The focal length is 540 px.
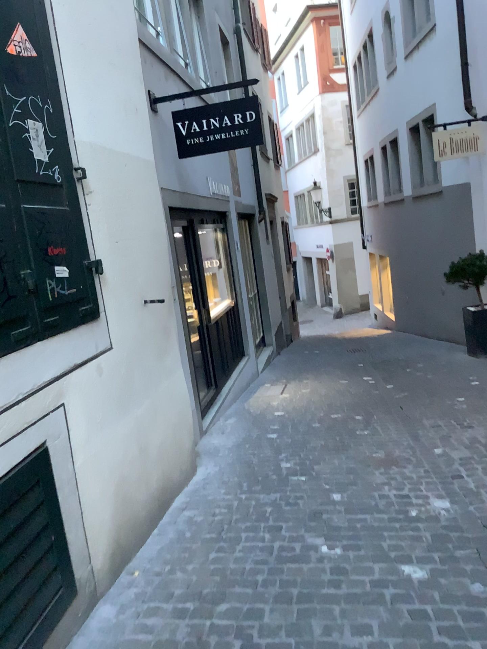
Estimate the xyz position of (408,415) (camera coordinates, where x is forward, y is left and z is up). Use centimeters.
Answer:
(486, -149, -88)

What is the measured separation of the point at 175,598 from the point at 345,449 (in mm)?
2178

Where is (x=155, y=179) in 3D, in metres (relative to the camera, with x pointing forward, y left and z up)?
(3.42, 0.55, 0.87)

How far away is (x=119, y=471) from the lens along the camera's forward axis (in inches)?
102

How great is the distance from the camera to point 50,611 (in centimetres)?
193

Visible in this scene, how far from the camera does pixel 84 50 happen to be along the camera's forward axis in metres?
2.61

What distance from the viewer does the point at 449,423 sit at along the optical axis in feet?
14.8

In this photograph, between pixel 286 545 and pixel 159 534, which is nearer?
pixel 286 545

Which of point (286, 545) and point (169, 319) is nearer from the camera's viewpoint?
point (286, 545)

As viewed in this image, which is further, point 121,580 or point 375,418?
point 375,418

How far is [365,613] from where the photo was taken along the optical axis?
2072 mm

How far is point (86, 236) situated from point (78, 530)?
125cm

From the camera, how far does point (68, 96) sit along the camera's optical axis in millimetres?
2422

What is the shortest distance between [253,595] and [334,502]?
3.39 ft

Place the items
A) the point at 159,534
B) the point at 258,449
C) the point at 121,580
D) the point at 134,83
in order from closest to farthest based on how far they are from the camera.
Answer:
the point at 121,580, the point at 159,534, the point at 134,83, the point at 258,449

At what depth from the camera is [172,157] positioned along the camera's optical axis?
15.8 feet

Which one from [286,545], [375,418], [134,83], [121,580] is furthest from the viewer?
[375,418]

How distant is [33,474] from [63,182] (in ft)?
3.88

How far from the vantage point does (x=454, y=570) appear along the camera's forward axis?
2.34 meters

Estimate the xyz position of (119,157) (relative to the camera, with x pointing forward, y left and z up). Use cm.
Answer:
(295, 67, 88)

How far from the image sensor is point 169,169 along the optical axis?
191 inches

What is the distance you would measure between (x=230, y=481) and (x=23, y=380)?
6.85 ft

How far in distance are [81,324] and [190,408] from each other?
68.9 inches
